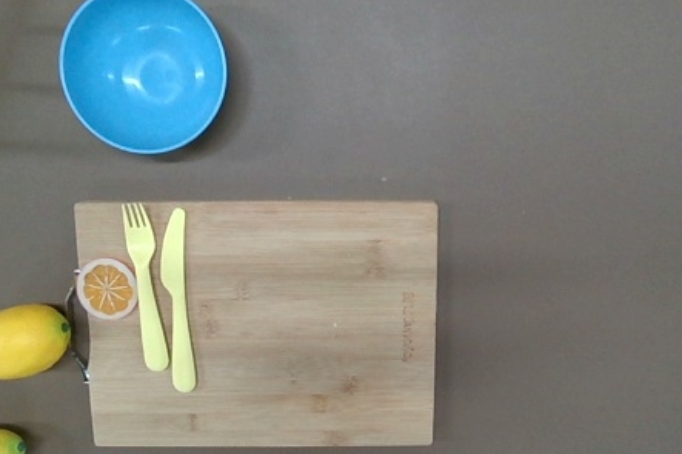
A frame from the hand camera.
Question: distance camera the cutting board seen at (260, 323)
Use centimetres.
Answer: 55.7 cm

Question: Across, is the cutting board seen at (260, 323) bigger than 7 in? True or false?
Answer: true

